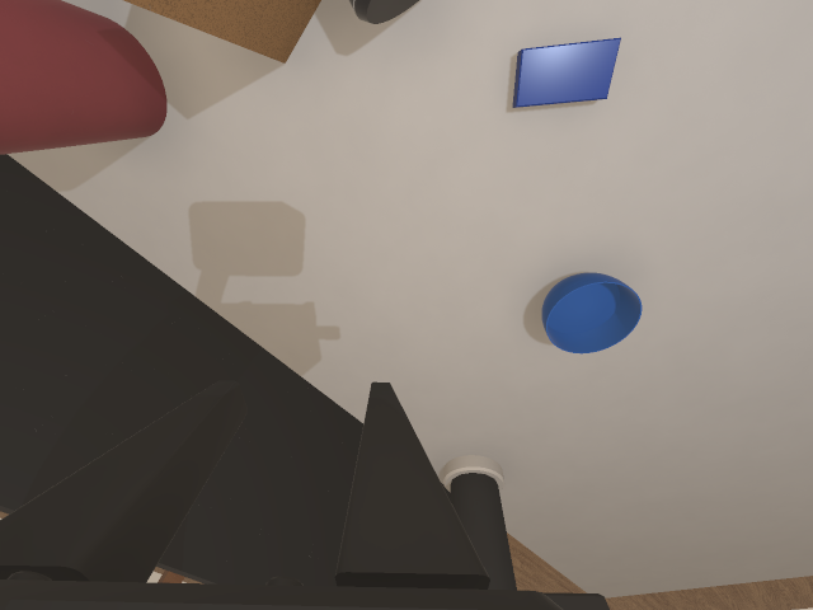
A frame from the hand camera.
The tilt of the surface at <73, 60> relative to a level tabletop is 87°.
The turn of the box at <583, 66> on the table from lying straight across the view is 4°.
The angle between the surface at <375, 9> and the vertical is 0°.
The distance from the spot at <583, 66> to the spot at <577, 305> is 181 millimeters.
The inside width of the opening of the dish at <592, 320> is 73 millimeters.
